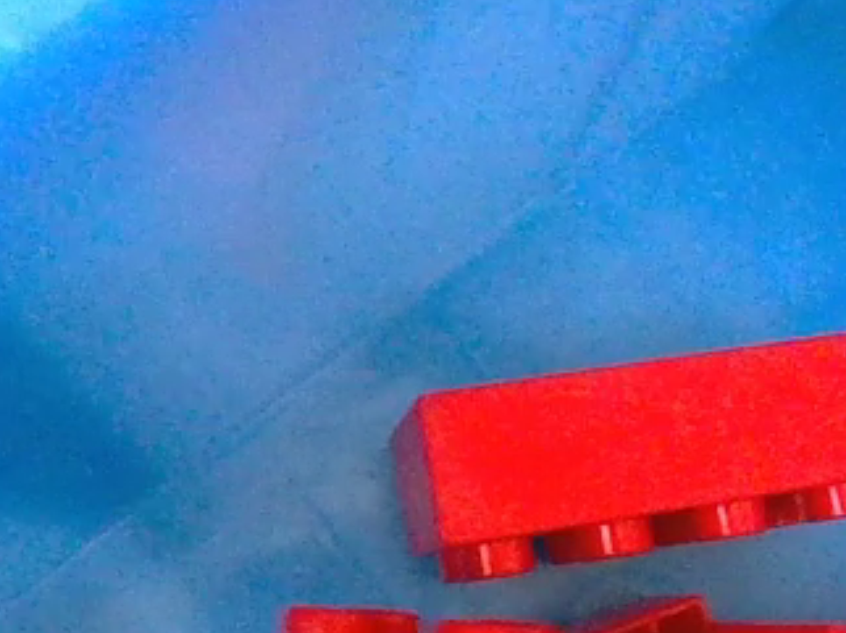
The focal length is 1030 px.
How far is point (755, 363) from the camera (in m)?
0.131
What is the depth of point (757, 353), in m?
0.131
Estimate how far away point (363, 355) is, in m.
0.158
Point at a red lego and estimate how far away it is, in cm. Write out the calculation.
Pixel: (729, 445)
Edge pixels: (643, 362), (669, 541)
Size in the image = √((669 - 643)² + (541 - 362)²) = 181 px
Actual size ≈ 2.4 cm
Distance = focal length × actual size / size in the image = 1030 × 2.4 / 181 = 13.7 cm
